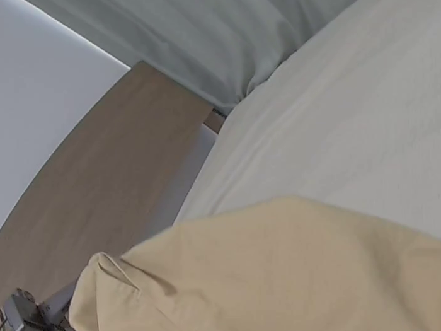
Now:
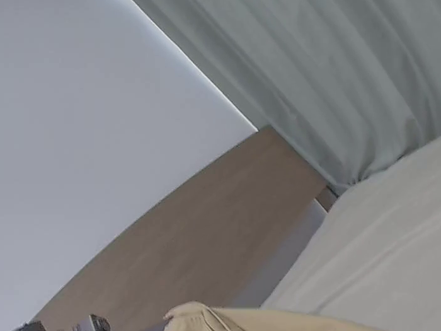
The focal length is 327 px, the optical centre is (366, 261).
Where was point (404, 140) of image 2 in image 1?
[279, 44]
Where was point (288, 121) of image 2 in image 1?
[160, 52]
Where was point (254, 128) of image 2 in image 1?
[126, 67]
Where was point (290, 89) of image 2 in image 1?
[156, 17]
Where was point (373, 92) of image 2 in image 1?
[240, 2]
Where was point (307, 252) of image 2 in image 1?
[201, 176]
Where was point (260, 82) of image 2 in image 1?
[125, 18]
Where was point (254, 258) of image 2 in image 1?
[151, 196]
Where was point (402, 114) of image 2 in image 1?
[271, 18]
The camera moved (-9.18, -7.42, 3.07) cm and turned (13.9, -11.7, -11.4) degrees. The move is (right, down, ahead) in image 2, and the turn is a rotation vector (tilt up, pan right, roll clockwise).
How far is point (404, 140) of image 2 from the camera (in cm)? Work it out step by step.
Match in image 1: (279, 44)
Lens distortion: too large to triangulate
Depth by eye ~ 121.4 cm
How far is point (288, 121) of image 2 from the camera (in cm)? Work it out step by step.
Match in image 1: (160, 52)
Lens distortion: too large to triangulate
Depth by eye ~ 135.6 cm
